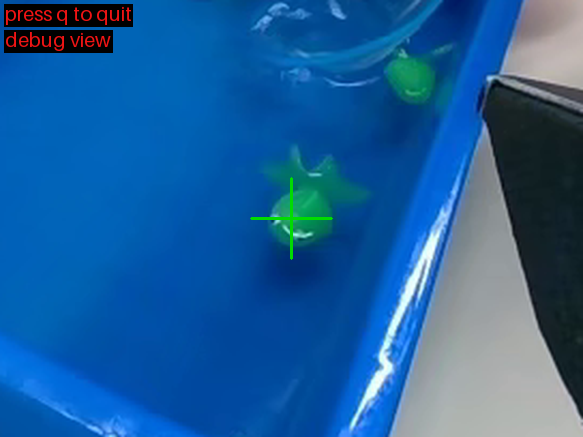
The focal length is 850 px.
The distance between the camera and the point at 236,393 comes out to 0.221 m.
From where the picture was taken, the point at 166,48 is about 0.309 m away.
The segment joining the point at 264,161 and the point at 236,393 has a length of 0.081 m.
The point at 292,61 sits 0.313 m from the camera.
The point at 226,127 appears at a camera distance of 0.280 m.
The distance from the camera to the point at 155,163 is 0.265 m.
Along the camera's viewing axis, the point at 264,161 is 0.272 m out.
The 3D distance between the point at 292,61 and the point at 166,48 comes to 0.048 m.
